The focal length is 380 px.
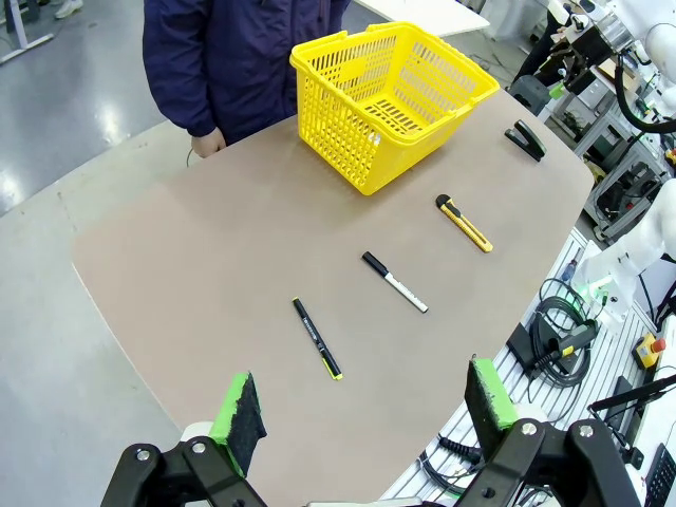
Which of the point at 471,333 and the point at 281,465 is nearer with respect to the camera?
the point at 281,465

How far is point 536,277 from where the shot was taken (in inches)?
27.55

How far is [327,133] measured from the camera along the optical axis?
626 mm

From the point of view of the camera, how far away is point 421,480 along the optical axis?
1.948 ft

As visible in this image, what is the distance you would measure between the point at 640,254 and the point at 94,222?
1969 millimetres

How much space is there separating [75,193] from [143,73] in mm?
961

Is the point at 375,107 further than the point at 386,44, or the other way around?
the point at 375,107

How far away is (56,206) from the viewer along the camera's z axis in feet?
4.711

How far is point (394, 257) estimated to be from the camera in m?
0.640

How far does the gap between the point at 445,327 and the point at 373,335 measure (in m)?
0.126

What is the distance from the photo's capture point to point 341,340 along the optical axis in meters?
0.549

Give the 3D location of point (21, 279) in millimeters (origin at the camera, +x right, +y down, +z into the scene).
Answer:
(-1344, 99, 1239)

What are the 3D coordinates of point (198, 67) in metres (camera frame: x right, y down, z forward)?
(-0.287, -0.393, 0.694)

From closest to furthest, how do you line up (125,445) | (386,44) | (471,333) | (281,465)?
(281,465)
(471,333)
(386,44)
(125,445)

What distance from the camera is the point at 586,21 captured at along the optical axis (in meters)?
0.483

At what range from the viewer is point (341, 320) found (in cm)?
56.4

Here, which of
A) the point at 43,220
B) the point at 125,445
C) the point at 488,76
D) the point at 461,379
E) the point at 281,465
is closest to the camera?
the point at 281,465

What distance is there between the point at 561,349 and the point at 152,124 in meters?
2.026

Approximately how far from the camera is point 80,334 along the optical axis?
122.5 centimetres

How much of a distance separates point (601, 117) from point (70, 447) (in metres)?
3.093

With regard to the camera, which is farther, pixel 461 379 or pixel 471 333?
pixel 471 333

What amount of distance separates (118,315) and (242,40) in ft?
1.797

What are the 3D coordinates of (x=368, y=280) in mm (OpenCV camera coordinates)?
(51, 38, 607)
